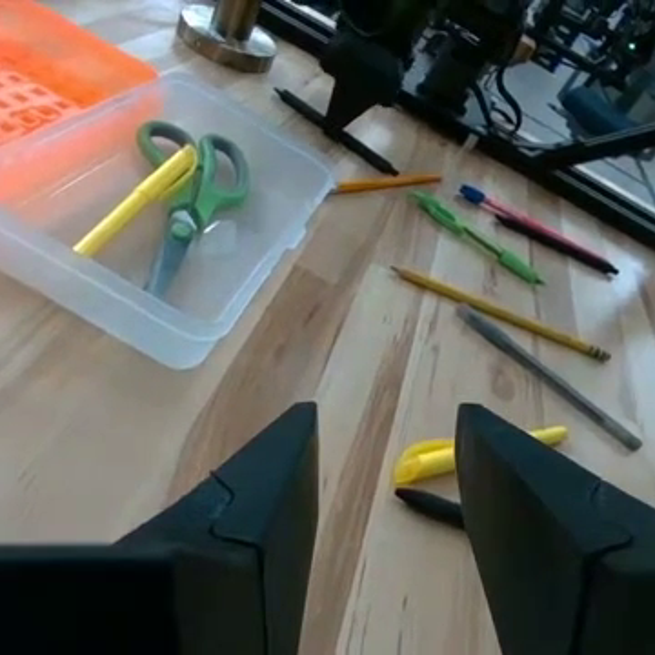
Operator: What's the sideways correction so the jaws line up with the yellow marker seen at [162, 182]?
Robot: 0.113m to the left
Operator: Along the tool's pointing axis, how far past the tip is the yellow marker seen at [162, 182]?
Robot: Around 0.248m
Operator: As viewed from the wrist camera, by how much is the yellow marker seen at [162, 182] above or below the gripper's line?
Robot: 0.021m up
